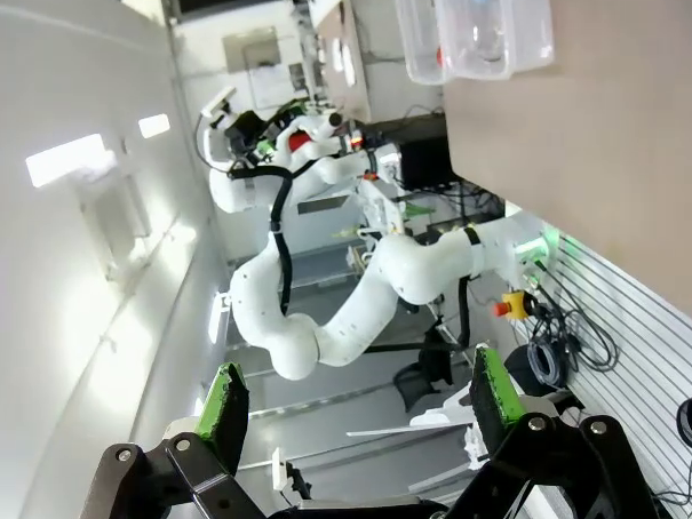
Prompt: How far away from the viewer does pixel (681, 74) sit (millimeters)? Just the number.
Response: 310

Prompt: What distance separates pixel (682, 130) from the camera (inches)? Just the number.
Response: 13.2

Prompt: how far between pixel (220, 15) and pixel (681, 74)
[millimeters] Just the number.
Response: 4976

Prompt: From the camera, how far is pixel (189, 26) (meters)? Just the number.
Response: 4.127

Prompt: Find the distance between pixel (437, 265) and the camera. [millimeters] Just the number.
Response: 894

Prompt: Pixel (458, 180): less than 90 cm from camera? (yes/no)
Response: no

